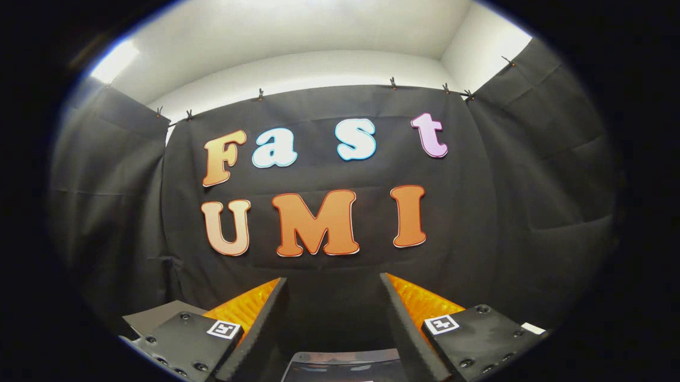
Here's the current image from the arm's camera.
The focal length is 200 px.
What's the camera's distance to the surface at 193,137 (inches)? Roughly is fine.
39 in
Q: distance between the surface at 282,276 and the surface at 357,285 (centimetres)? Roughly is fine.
35 cm
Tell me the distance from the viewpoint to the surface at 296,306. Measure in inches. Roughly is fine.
30 in
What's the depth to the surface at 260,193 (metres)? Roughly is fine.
0.89 m
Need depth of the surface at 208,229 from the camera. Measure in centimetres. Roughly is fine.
86 cm
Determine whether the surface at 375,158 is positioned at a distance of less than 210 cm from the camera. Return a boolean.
true
